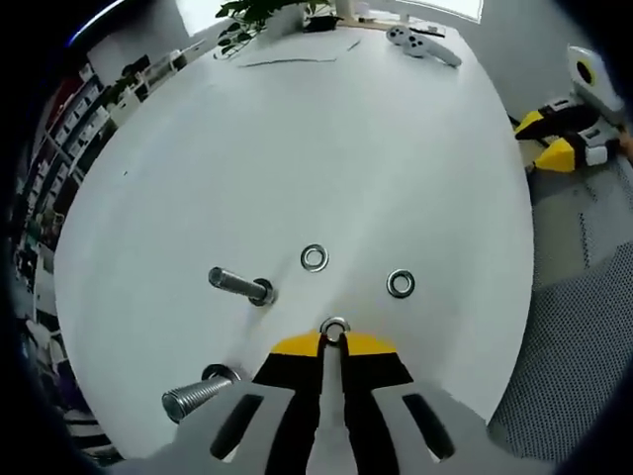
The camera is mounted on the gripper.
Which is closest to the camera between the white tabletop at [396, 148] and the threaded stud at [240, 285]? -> The threaded stud.
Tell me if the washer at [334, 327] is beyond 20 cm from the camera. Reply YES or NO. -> NO.
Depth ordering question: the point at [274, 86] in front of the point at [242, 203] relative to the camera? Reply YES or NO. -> NO.
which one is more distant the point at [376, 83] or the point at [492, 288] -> The point at [376, 83].
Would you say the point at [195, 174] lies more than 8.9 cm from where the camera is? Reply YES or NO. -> YES.
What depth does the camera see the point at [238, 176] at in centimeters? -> Roughly 18.2 cm.
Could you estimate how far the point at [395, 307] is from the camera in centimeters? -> Roughly 12.9 cm.
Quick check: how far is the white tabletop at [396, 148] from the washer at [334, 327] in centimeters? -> Roughly 16.3 cm.
